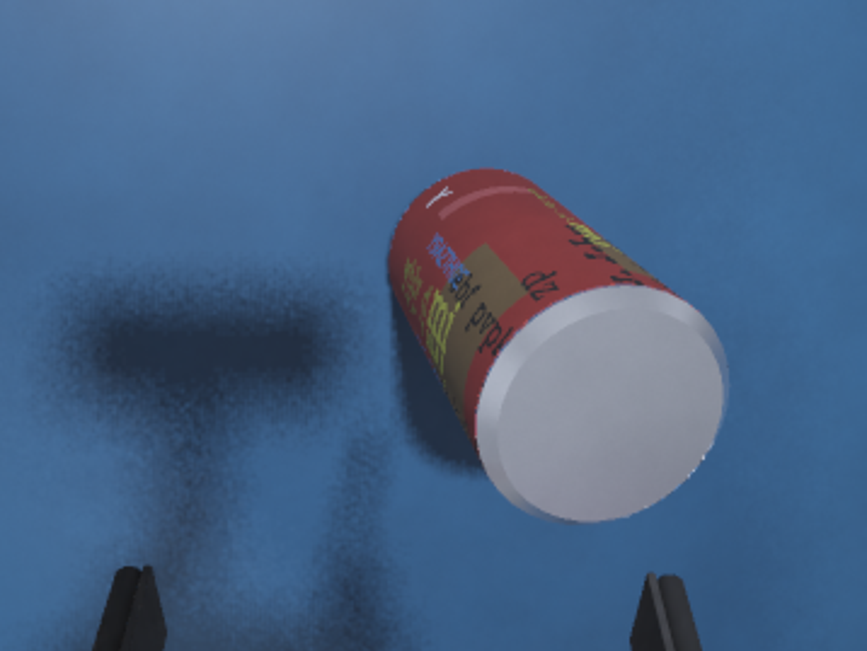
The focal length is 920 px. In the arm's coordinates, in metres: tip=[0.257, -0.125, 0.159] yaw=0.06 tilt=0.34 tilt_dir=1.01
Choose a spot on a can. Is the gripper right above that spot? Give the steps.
Can: pixel (555, 349)
Where the gripper would land: (268, 147)
Offset right in the image ≈ 0.057 m
Offset up in the image ≈ -0.021 m
Image right, in the arm's axes = (cos(yaw), sin(yaw)) = (cos(0.06), sin(0.06)) = (0.998, 0.060)
Image up, in the arm's axes = (-sin(yaw), cos(yaw)) = (-0.060, 0.998)
Move = offset right × image right + offset up × image up = 0.057 × (0.998, 0.060) + (-0.021) × (-0.060, 0.998) = (0.058, -0.018) m
Goal = tip + move = (0.257, -0.125) + (0.058, -0.018) = (0.315, -0.143) m
Distance to move = √(0.058² + (-0.018)²) = 0.061 m
Lined up (within 0.02 m)? 0.061 ≥ 0.02, so no
